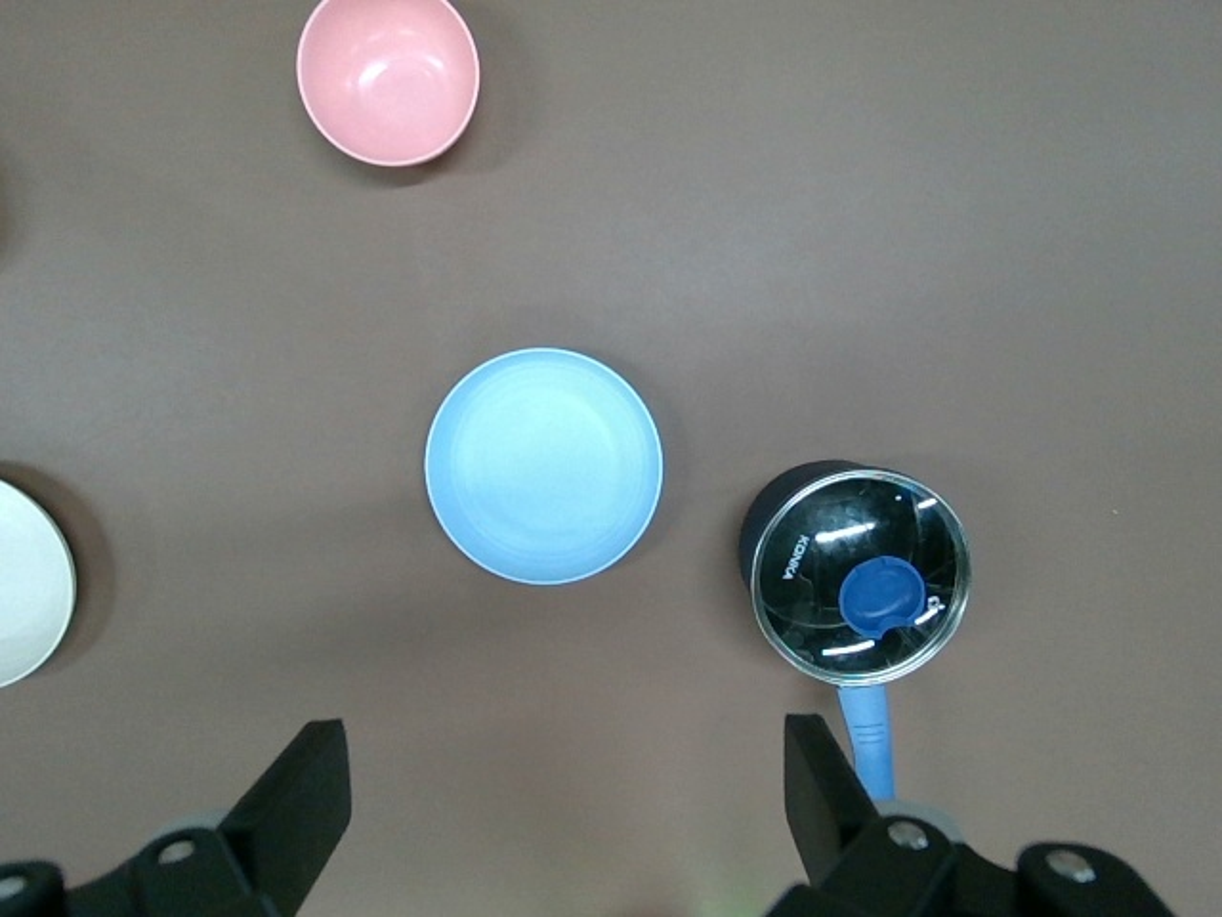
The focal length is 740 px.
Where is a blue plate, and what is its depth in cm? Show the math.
Location: (545, 465)
Edges: (424, 466), (663, 466)
Size in pixels = 663 − 424 = 239 px
Physical size ≈ 20.2 cm
Depth = focal length × physical size ÷ size in pixels = 740 × 20.2 ÷ 239 = 62.5 cm
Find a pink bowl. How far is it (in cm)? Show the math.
Location: (386, 79)
Edges: (298, 84), (480, 84)
Size in pixels = 480 − 298 = 182 px
Physical size ≈ 13.7 cm
Depth = focal length × physical size ÷ size in pixels = 740 × 13.7 ÷ 182 = 55.7 cm
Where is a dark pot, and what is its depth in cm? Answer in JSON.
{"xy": [770, 505], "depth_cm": 60.0}
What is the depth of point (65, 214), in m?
0.615
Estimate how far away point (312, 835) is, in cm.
13.1
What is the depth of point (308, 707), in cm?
67.5
